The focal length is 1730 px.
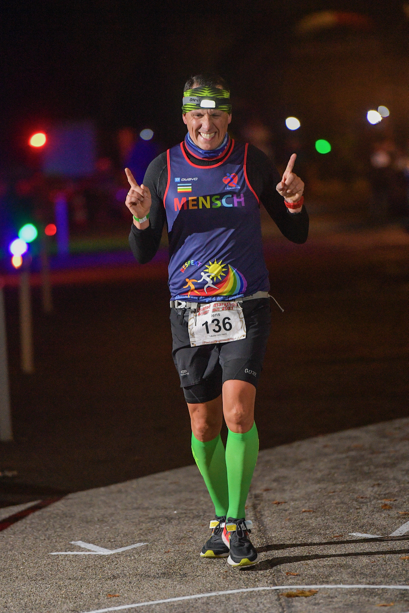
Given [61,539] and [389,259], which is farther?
[389,259]

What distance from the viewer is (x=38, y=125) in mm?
22016

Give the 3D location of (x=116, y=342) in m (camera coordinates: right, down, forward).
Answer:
(-1.24, 0.51, 24.48)

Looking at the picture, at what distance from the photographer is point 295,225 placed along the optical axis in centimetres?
907

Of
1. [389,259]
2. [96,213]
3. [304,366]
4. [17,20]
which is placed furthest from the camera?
[96,213]

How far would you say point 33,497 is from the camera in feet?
39.4

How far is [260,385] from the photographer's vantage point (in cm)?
1880

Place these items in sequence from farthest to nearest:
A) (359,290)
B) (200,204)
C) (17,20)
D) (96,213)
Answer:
(96,213)
(17,20)
(359,290)
(200,204)

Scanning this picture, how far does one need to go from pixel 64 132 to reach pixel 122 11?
10306mm

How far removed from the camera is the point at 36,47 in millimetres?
65750

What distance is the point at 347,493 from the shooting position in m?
11.2

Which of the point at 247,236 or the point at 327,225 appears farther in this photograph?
the point at 327,225

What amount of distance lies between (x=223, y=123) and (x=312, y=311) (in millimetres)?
19489

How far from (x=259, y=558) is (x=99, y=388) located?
1038 cm

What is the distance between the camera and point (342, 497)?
1102cm

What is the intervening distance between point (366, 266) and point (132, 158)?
25.2ft

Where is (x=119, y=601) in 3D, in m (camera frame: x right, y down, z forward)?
(-0.39, 1.34, 7.87)

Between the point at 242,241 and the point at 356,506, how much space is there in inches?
95.3

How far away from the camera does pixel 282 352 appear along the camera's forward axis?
73.2ft

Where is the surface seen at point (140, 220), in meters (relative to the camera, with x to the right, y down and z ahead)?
(-0.33, -0.44, 8.84)

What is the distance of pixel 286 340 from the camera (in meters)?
23.9

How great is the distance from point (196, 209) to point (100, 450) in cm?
577

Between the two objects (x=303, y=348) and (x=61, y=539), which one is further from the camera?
(x=303, y=348)
